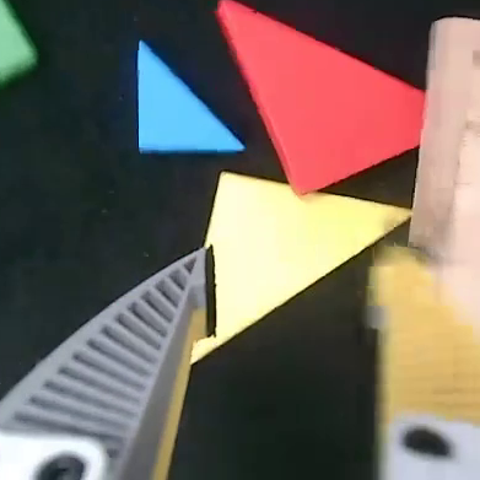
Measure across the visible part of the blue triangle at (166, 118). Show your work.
Actual size ~ 2.5 cm
Endpoints: (139, 145), (193, 93)
Size in the image = sqrt((193 - 139)**2 + (145 - 93)**2) = 75 px
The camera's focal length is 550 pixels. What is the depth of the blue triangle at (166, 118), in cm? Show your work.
Depth = focal length * actual size / size in the image = 550 * 2.5 / 75 = 18.3 cm
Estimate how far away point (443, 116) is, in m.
0.187
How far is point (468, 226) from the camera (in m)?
0.195
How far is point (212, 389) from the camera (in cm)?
20.1
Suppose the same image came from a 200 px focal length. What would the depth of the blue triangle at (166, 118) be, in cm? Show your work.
Depth = focal length * actual size / size in the image = 200 * 2.5 / 75 = 6.7 cm
